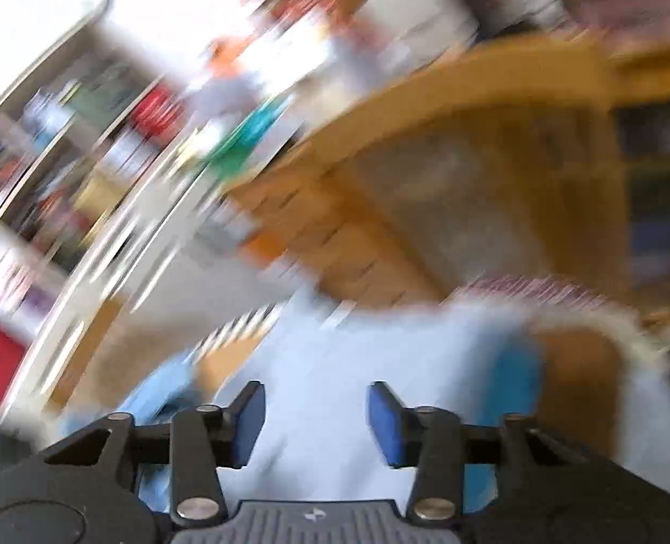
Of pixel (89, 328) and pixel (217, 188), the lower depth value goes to pixel (89, 328).
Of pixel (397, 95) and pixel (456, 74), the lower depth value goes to pixel (456, 74).
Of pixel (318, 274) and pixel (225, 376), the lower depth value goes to pixel (225, 376).
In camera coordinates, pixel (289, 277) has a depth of 1.360 m.
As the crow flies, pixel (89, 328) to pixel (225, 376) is 0.860 m.
